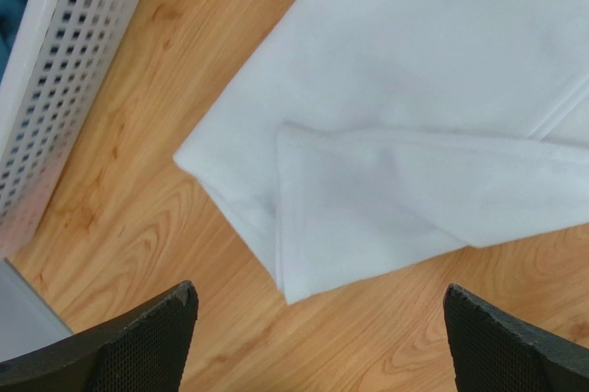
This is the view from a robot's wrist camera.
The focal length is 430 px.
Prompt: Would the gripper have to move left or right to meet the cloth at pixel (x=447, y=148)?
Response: Right for the cloth at pixel (x=447, y=148).

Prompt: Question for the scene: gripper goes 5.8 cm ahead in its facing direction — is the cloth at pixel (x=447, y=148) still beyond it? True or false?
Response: true

